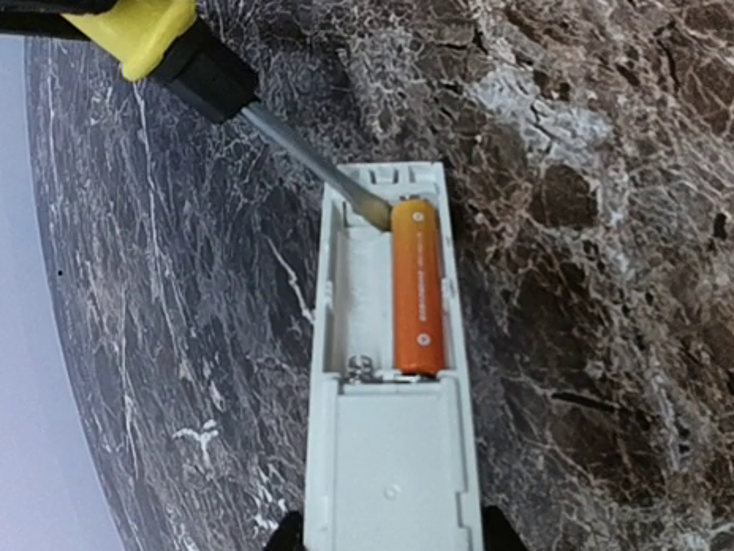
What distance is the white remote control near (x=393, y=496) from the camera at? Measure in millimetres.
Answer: 83 mm
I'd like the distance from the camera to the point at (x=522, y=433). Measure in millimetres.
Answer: 137 mm
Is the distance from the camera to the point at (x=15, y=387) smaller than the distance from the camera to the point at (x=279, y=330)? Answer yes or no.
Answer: no
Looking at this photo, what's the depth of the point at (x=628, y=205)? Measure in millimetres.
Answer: 109 mm
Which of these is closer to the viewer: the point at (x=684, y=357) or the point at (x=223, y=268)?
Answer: the point at (x=684, y=357)
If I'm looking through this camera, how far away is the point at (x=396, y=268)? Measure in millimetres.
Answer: 113 mm
